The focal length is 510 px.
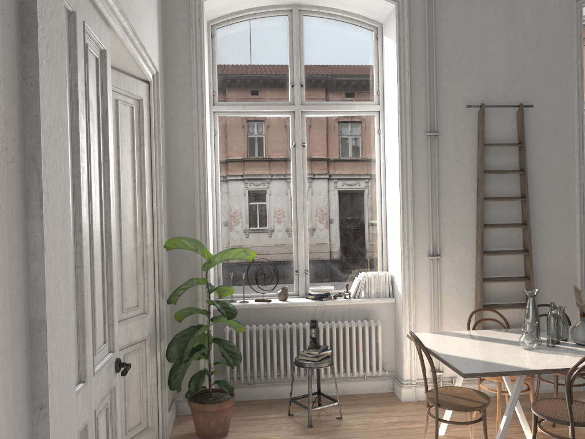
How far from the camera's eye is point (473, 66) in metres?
4.84

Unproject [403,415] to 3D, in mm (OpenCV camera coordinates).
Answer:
(977, 1683, 4457)

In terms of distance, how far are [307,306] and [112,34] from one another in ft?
10.0

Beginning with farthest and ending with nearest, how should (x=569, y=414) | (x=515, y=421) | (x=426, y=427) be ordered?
(x=515, y=421), (x=426, y=427), (x=569, y=414)

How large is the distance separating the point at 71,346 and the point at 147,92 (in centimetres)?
238

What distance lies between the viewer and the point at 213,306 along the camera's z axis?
4.82m

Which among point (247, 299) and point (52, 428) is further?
point (247, 299)

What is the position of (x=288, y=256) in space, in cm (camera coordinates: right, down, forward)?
(-4, 33, 519)

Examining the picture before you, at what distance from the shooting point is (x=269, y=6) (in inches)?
201

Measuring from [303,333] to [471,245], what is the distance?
183 cm

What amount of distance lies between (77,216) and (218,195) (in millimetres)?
2938

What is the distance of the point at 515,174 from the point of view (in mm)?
4882

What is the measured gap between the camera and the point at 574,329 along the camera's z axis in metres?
3.70

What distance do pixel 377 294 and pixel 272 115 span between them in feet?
6.85

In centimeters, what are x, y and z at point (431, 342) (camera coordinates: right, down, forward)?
(106, 91, 387)

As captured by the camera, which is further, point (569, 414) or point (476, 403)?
point (476, 403)

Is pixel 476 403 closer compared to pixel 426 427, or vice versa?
pixel 476 403

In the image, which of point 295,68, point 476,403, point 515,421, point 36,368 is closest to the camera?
point 36,368

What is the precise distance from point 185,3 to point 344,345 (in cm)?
351

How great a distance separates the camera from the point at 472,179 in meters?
4.84

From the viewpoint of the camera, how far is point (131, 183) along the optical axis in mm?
3645

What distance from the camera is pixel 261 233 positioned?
5165mm

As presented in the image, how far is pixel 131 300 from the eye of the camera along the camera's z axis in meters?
3.62
